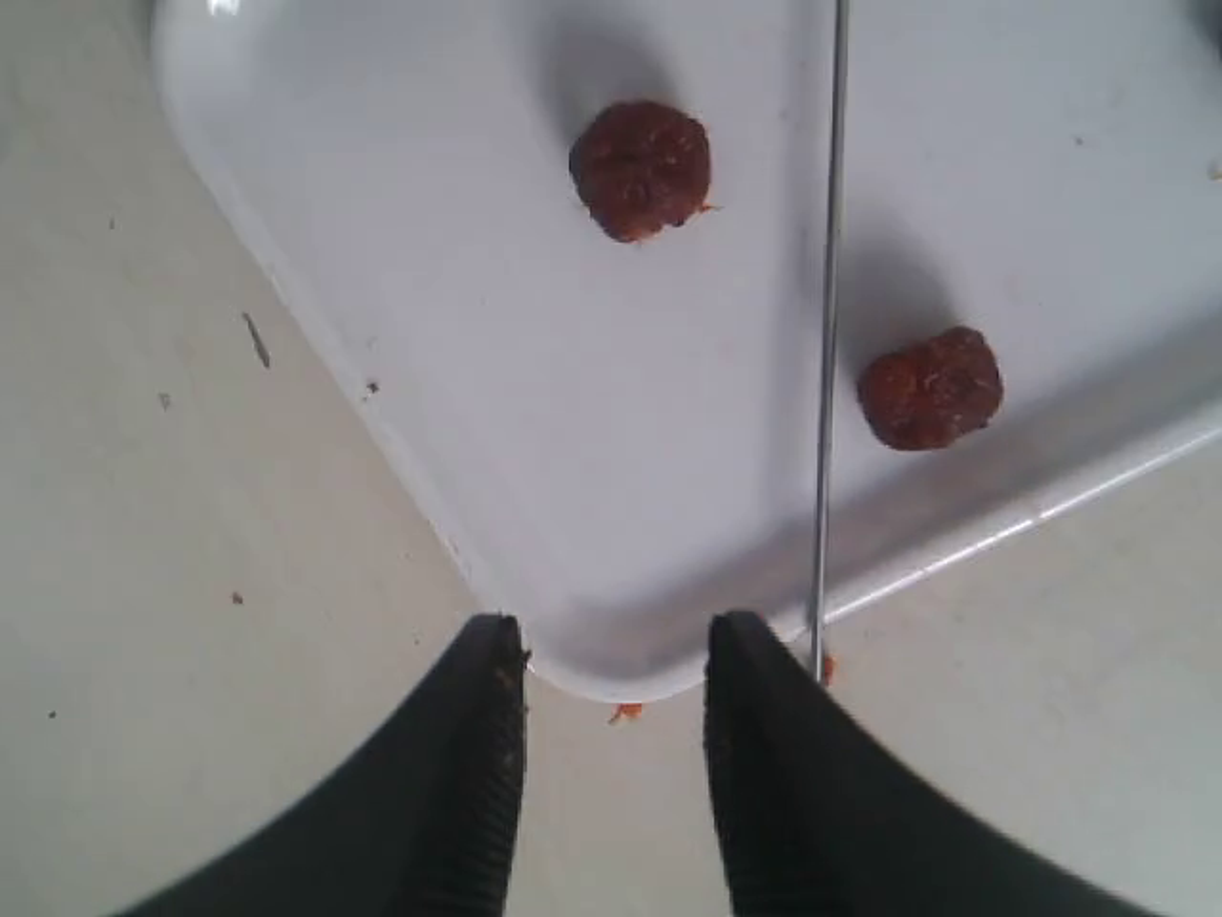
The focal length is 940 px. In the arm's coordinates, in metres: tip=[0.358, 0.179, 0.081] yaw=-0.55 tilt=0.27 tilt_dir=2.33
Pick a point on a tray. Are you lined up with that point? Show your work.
Tray: at (592, 409)
Spot straight below the gripper: (717, 458)
Gap right in the picture: about -0.029 m
Gap up in the picture: about 0.008 m
Picture right, in the arm's axes = (cos(yaw), sin(yaw)) = (cos(-0.55), sin(-0.55)) = (0.853, -0.523)
Picture up, in the arm's axes = (-sin(yaw), cos(yaw)) = (0.523, 0.853)
Move = gap right * picture right + gap up * picture up = -0.029 * (0.853, -0.523) + 0.008 * (0.523, 0.853) = (-0.021, 0.022) m
New position = tip + move = (0.358, 0.179) + (-0.021, 0.022) = (0.337, 0.201) m
Length of the move = sqrt((-0.021)^2 + 0.022^2) = 0.030 m
Lined up (within 0.02 m)? 0.030 >= 0.02, so no
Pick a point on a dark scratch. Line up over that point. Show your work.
Dark scratch: at (260, 348)
Spot straight below the gripper: (717, 458)
Gap right in the picture: about -0.113 m
Gap up in the picture: about 0.016 m
Picture right, in the arm's axes = (cos(yaw), sin(yaw)) = (cos(-0.55), sin(-0.55)) = (0.853, -0.523)
Picture up, in the arm's axes = (-sin(yaw), cos(yaw)) = (0.523, 0.853)
Move = gap right * picture right + gap up * picture up = -0.113 * (0.853, -0.523) + 0.016 * (0.523, 0.853) = (-0.088, 0.073) m
New position = tip + move = (0.358, 0.179) + (-0.088, 0.073) = (0.270, 0.252) m
Length of the move = sqrt((-0.088)^2 + 0.073^2) = 0.114 m
Lined up before moving (within 0.02 m)? 0.114 >= 0.02, so no
